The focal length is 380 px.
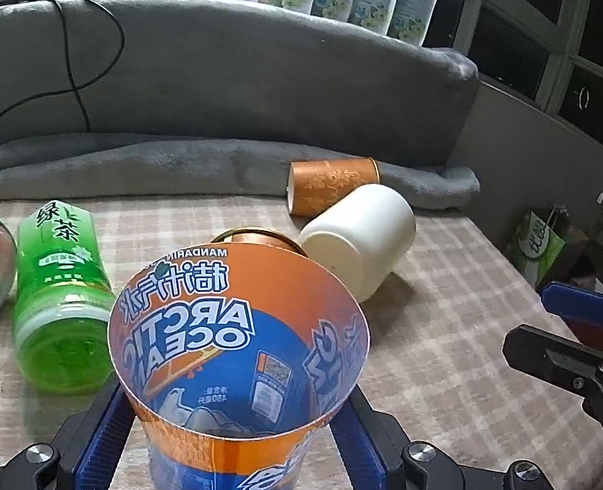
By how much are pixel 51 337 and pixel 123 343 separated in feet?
0.276

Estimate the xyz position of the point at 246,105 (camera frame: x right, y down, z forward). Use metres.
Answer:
(-0.053, -0.146, 0.377)

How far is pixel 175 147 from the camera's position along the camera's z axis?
344 mm

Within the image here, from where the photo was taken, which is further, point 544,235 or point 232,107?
point 544,235

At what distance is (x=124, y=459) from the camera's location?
0.497 ft

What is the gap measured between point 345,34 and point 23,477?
43.3 centimetres

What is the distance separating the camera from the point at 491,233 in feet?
2.226

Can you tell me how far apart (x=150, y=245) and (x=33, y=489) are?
257 millimetres

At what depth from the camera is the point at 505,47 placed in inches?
52.05

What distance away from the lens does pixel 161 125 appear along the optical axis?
35.5 centimetres

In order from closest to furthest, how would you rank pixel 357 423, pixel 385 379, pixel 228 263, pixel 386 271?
1. pixel 357 423
2. pixel 228 263
3. pixel 385 379
4. pixel 386 271

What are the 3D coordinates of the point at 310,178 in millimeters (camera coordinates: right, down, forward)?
(9, -61, 349)

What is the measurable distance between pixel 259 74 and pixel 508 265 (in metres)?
0.359

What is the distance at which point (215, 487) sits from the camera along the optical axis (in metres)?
0.091

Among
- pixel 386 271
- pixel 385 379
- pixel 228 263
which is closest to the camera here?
pixel 228 263

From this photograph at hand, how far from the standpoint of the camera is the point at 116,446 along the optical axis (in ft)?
0.268

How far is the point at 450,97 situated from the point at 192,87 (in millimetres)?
330

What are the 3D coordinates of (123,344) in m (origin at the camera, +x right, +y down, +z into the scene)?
(-0.049, 0.027, 0.094)

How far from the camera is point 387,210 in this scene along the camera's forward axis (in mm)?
291

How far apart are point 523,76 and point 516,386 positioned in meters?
1.747

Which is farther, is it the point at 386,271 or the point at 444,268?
the point at 444,268

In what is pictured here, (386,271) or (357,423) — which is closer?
(357,423)

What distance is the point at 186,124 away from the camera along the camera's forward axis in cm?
36.5
